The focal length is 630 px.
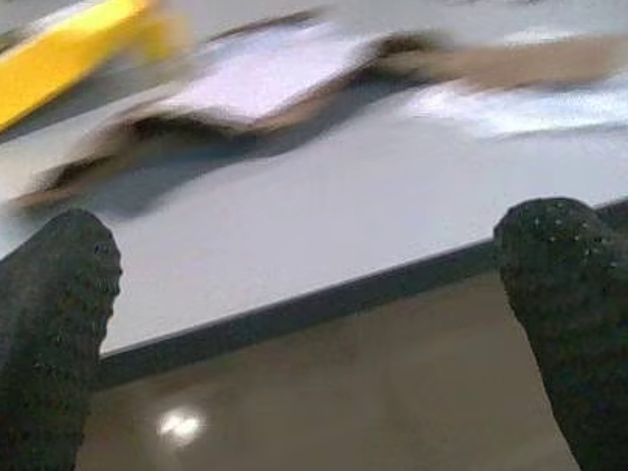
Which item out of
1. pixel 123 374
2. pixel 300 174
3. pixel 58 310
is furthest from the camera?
pixel 300 174

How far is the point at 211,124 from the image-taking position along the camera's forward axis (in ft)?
0.99

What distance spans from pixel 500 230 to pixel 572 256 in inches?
0.88

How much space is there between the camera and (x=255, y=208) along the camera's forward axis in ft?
0.94

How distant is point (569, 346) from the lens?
8.6cm

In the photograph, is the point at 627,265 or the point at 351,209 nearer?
the point at 627,265

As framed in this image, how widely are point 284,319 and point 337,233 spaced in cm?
4.5

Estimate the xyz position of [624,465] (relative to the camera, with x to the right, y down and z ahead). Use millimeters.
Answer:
(34, 25, 75)

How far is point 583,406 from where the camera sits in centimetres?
8.3

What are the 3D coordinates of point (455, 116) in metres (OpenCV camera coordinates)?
(0.073, -0.062, 0.330)

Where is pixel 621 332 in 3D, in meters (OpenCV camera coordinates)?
(0.035, 0.011, 0.075)

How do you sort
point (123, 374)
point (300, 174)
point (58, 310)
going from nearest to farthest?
point (58, 310) → point (123, 374) → point (300, 174)

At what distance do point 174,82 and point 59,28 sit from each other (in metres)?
0.09

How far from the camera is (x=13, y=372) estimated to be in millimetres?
64

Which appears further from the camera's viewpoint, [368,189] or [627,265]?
[368,189]

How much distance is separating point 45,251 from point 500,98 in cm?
29.8

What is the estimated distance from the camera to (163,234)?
0.906 ft

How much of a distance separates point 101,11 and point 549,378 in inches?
14.40

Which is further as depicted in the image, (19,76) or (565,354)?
(19,76)

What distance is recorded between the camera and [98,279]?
9.2cm

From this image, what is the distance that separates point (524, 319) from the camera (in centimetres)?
9.9

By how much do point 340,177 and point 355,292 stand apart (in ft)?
0.24

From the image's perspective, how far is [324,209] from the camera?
0.911 ft
